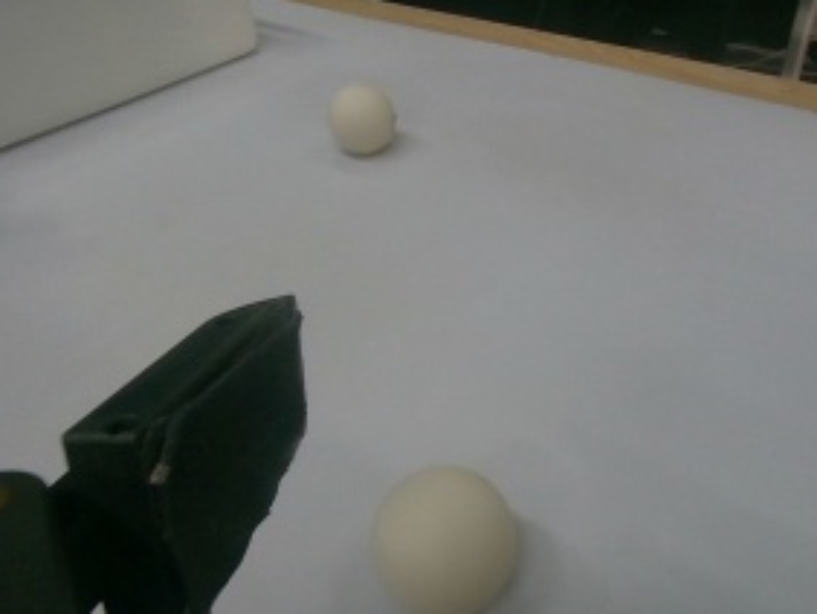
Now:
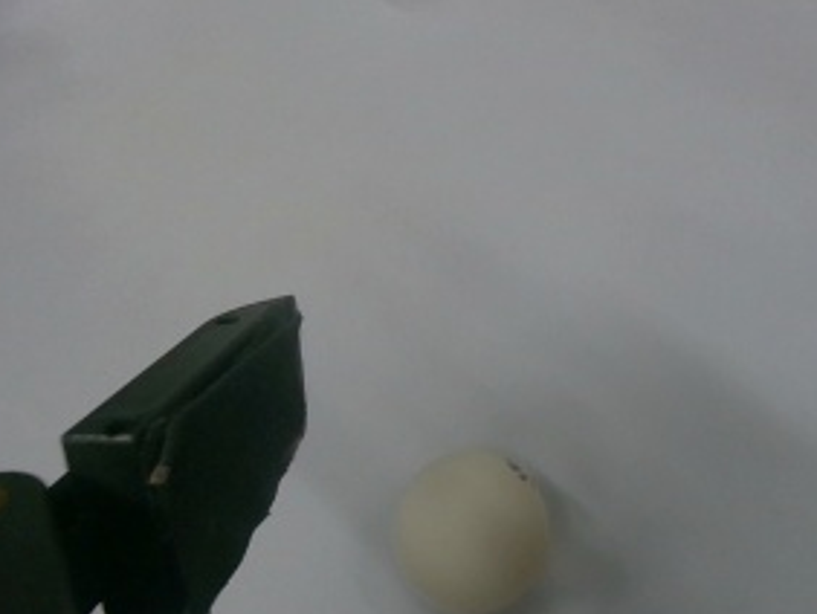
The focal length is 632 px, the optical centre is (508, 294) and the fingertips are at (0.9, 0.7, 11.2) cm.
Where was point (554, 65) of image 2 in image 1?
[487, 203]
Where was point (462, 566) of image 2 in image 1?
[442, 562]
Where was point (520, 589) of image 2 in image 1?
[492, 593]
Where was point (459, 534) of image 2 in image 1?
[438, 532]
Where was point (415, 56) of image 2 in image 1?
[369, 205]
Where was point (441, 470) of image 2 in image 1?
[419, 484]
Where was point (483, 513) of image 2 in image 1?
[459, 513]
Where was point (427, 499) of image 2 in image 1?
[407, 508]
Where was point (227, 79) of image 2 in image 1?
[205, 233]
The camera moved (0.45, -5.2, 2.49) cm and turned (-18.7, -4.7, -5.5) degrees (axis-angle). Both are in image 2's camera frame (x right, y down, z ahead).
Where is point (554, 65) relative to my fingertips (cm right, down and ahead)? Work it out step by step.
In image 1: (487, 203)
Lens distortion: small
Corrected for the turn = (487, 203) rotated by (18.7, 4.7, 5.5) degrees = (560, -26)
Disparity in y = -26 - 65 = -91 px
Pixels from centre = -26 - 294 = -320 px
Depth = (focal length * move down - pixels from centre * move ahead) / disparity = (632 * (-5.2) - (-320) * 2.49) / (-91) = (-3286.4 - (-796.8)) / (-91) = -2489.6 / (-91) = 27.4 cm
Right of the camera = (x - centre x) * depth / focal length = (554 - 508) * 27.4 / 632 = 2.0 cm
Down from the camera = (y - centre y) * depth / focal length = (65 - 294) * 27.4 / 632 = -9.9 cm
Offset = (right, down, depth) - fingertips = (2.0, -9.9, 27.4) - (0.9, 0.7, 11.2) = (1.1, -10.6, 16.2) cm
Between the fingers? no
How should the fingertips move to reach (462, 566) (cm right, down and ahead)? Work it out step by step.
In image 1: (442, 562)
Lens distortion: small
Corrected for the turn = (442, 562) rotated by (18.7, 4.7, 5.5) degrees = (484, 336)
Disparity in y = 336 - 566 = -230 px
Pixels from centre = 336 - 294 = 42 px
Depth = (focal length * move down - pixels from centre * move ahead) / disparity = (632 * (-5.2) - 42 * 2.49) / (-230) = (-3286.4 - 104.58) / (-230) = -3390.98 / (-230) = 14.7 cm
Right of the camera = (x - centre x) * depth / focal length = (462 - 508) * 14.7 / 632 = -1.1 cm
Down from the camera = (y - centre y) * depth / focal length = (566 - 294) * 14.7 / 632 = 6.3 cm
Offset = (right, down, depth) - fingertips = (-1.1, 6.3, 14.7) - (0.9, 0.7, 11.2) = (-2.0, 5.6, 3.5) cm
Between the fingers? no
